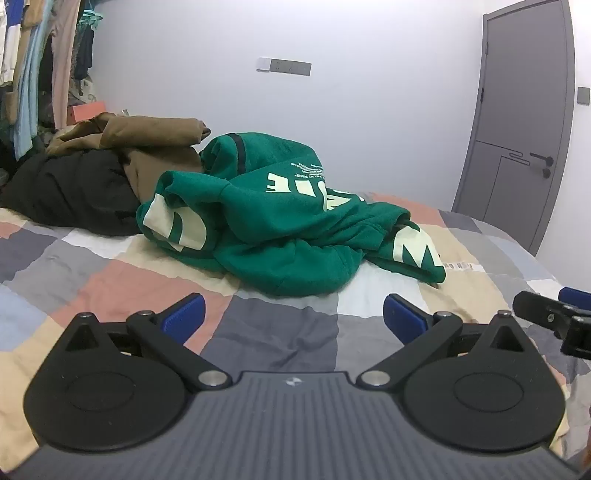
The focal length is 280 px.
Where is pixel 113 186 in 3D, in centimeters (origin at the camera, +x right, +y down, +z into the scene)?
(-39.5, -11.2, 50.0)

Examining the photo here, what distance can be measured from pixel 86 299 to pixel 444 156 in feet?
7.201

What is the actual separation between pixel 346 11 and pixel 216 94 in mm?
1066

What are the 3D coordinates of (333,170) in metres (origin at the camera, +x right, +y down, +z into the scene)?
(0.281, -0.468, 1.869)

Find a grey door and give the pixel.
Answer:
(524, 121)

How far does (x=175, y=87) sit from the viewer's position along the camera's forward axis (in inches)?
61.42

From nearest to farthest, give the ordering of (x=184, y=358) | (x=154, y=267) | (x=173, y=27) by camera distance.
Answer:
(x=184, y=358), (x=154, y=267), (x=173, y=27)

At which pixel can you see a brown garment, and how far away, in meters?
(148, 140), 0.572 meters

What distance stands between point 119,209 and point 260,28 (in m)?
1.618

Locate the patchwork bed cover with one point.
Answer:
(111,280)

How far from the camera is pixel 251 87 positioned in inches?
63.08

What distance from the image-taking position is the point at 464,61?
1.438m

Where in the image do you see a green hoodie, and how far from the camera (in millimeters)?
(287, 222), 470 millimeters

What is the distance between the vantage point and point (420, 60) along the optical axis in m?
1.482

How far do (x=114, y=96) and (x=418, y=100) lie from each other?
2.233 m

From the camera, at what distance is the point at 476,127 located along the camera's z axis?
5.296ft

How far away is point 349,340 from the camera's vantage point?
356 mm

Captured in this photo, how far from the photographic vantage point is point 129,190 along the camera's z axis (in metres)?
0.530

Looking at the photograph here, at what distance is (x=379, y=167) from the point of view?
1.855 metres

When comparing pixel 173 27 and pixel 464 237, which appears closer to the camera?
pixel 464 237

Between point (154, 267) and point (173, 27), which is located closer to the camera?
point (154, 267)
